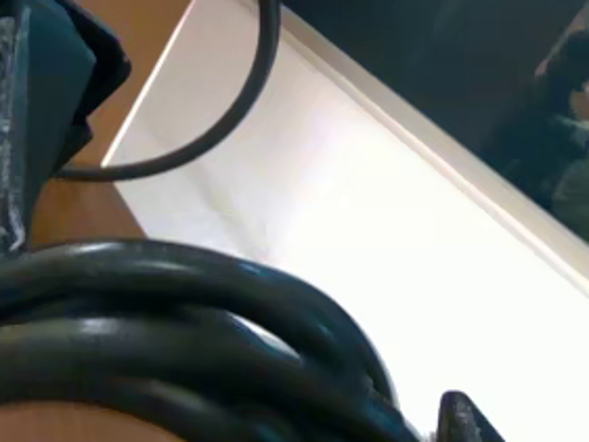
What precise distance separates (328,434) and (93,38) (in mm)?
124

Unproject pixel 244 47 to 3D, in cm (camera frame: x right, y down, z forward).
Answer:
(-7.0, -24.9, 97.1)

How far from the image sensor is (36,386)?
75mm

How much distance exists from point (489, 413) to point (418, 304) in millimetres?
130

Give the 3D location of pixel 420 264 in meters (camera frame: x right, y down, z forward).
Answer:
(0.133, 0.046, 0.708)

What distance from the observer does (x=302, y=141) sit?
857mm

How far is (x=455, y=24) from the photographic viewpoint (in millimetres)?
1334

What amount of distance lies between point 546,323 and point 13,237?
0.576 meters

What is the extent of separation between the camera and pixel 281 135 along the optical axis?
2.906 ft

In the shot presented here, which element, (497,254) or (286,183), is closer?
(497,254)

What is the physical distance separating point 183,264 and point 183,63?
1.033 m

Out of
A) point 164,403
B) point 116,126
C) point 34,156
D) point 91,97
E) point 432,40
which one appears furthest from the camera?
point 432,40

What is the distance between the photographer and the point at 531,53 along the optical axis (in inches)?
58.06

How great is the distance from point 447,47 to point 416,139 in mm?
693

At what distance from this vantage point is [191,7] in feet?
3.524

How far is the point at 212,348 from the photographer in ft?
0.245

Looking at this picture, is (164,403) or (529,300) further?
(529,300)

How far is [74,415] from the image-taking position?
0.683 meters

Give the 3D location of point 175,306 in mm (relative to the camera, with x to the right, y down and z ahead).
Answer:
(-13, 10, 79)

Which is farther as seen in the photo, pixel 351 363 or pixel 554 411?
pixel 554 411

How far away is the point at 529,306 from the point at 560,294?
33mm

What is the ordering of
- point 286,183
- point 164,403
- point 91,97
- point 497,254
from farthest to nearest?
point 286,183, point 497,254, point 91,97, point 164,403

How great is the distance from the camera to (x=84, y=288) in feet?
0.259
